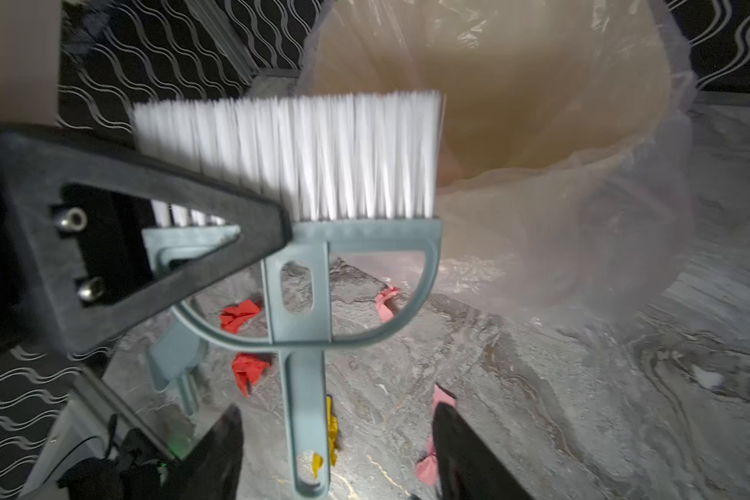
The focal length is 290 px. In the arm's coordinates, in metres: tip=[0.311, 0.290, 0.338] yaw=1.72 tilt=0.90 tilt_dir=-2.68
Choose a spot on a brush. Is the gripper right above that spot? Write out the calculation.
Brush: pixel (341, 156)
Spot straight below the gripper: (427, 390)
Offset right in the picture ≈ 0.011 m (measured parallel to the ground, though from here the point appears left of the landing spot)
Offset up in the picture ≈ 0.078 m
Picture right, in the arm's axes = (cos(yaw), sin(yaw)) = (cos(1.72), sin(1.72)) = (-0.149, 0.989)
Picture up, in the arm's axes = (-sin(yaw), cos(yaw)) = (-0.989, -0.149)
Move = offset right × picture right + offset up × picture up = 0.011 × (-0.149, 0.989) + 0.078 × (-0.989, -0.149) = (-0.079, -0.001) m
Goal = tip + move = (0.311, 0.290) + (-0.079, -0.001) = (0.232, 0.289) m
Distance to move = √((-0.079)² + (-0.001)²) = 0.079 m
Lined up (within 0.02 m)? 0.079 ≥ 0.02, so no
